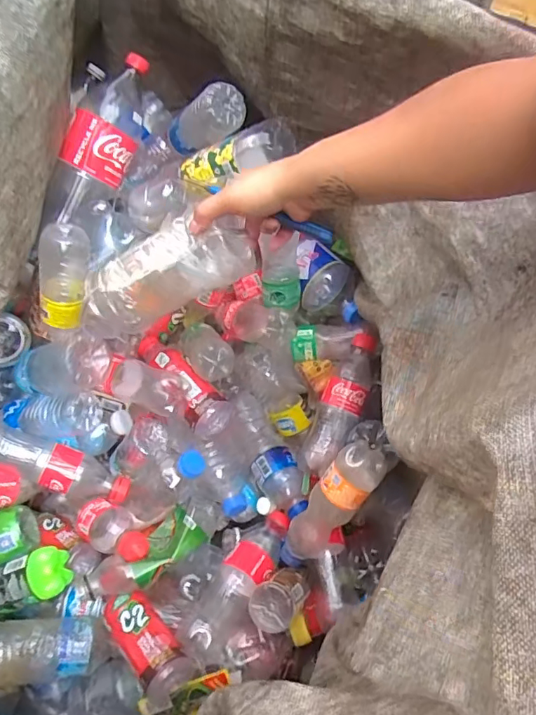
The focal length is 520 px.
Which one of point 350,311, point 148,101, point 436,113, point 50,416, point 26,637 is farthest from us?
point 148,101

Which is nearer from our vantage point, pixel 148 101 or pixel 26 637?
pixel 26 637

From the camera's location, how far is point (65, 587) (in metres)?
0.60

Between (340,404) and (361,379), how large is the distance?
0.04 meters

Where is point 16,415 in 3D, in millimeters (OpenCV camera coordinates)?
(-321, 74, 659)

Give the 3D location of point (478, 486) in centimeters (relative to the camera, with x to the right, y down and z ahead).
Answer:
(15.2, 9.3, 37.1)

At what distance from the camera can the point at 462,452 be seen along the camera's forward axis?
1.192ft

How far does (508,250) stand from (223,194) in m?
0.27

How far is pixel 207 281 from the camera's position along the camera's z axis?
515 millimetres

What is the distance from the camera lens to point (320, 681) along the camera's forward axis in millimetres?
410

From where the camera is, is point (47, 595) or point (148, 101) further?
point (148, 101)

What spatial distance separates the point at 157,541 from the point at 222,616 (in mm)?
127

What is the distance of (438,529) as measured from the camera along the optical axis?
49.3 centimetres

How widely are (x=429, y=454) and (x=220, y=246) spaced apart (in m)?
0.27

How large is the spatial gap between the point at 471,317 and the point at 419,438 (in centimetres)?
16.4

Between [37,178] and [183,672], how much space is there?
553 millimetres

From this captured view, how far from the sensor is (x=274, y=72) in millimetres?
625

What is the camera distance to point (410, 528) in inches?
19.89

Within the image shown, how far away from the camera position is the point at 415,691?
16.58 inches

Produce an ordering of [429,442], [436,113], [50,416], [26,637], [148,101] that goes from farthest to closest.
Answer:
[148,101] → [50,416] → [26,637] → [429,442] → [436,113]

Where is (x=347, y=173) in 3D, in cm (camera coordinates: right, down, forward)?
(6.2, -14.2, 40.0)

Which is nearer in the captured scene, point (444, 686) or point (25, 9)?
point (444, 686)

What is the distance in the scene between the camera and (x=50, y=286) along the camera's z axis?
0.67 m
